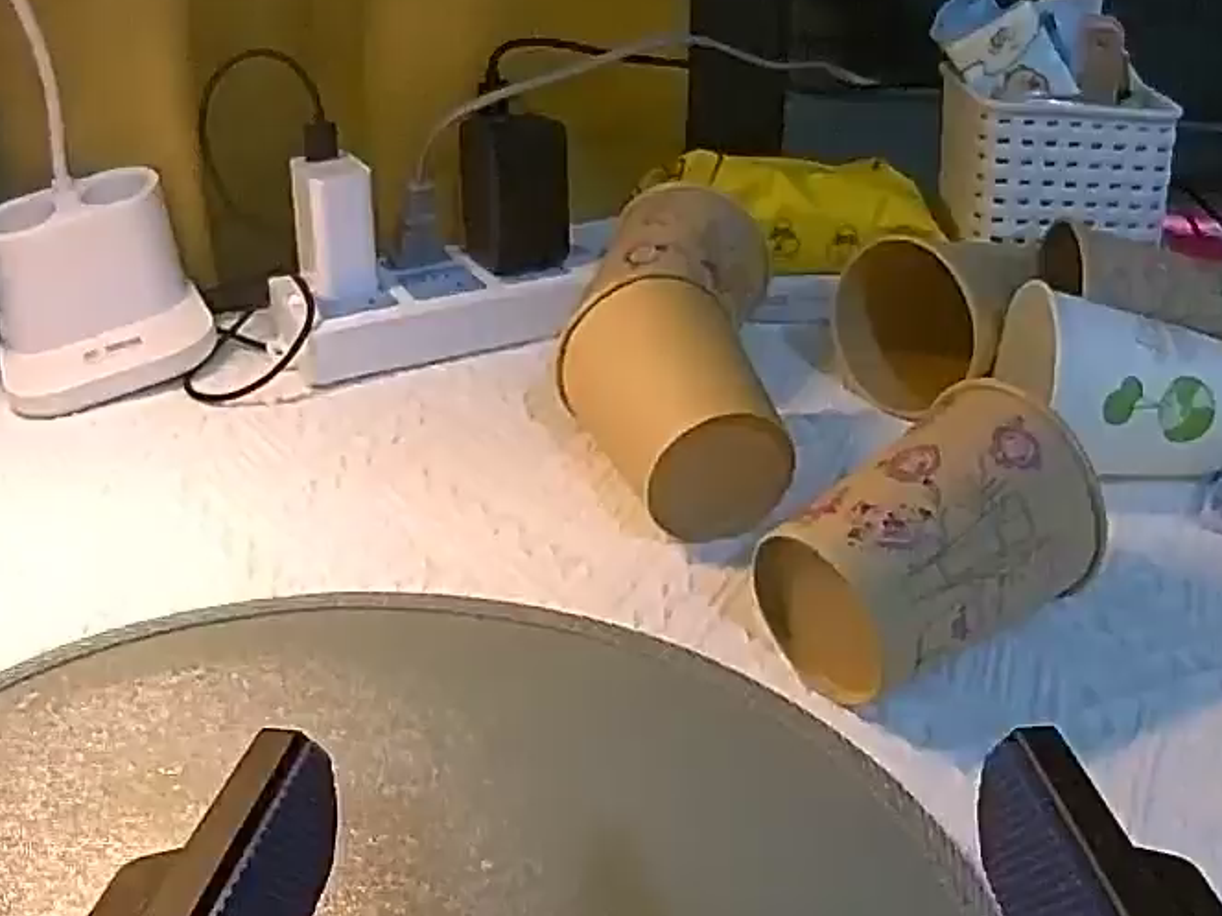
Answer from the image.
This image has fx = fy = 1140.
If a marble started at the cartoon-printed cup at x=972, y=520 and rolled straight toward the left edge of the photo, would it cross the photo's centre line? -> yes
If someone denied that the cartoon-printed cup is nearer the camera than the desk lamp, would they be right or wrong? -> wrong
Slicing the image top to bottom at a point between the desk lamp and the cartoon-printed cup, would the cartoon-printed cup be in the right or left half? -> right
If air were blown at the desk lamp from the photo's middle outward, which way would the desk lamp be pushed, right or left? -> left
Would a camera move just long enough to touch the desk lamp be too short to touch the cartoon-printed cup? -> no
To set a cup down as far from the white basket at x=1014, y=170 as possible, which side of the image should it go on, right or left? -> left
